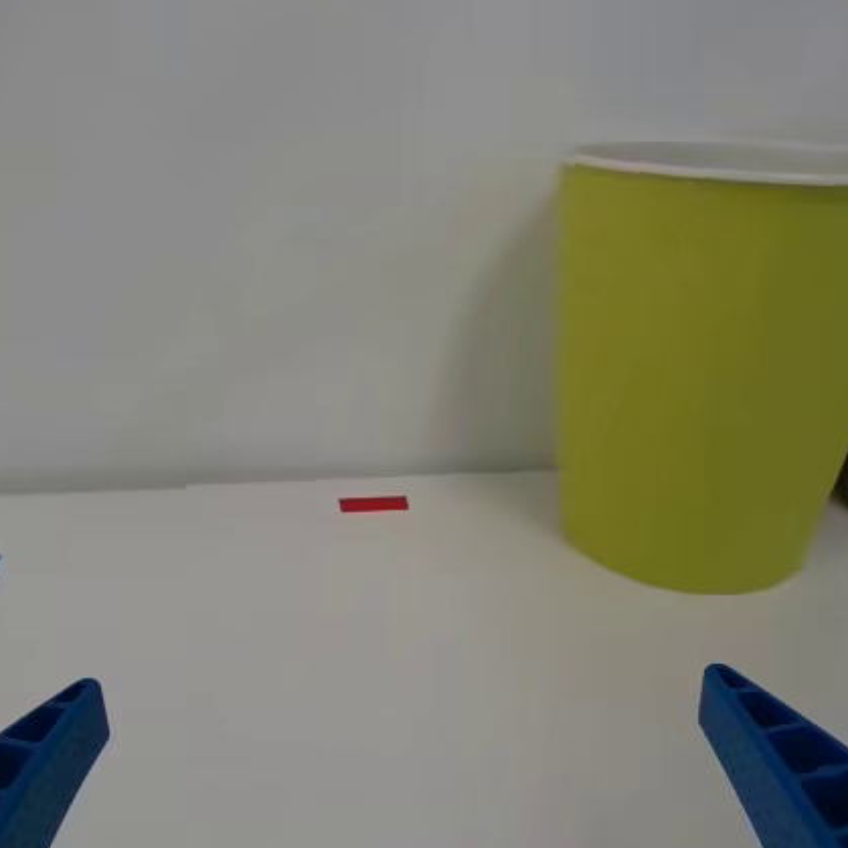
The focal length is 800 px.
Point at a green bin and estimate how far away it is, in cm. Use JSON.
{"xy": [719, 375], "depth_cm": 39.0}
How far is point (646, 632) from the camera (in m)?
0.422
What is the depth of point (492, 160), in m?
0.504
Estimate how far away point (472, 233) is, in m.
0.522
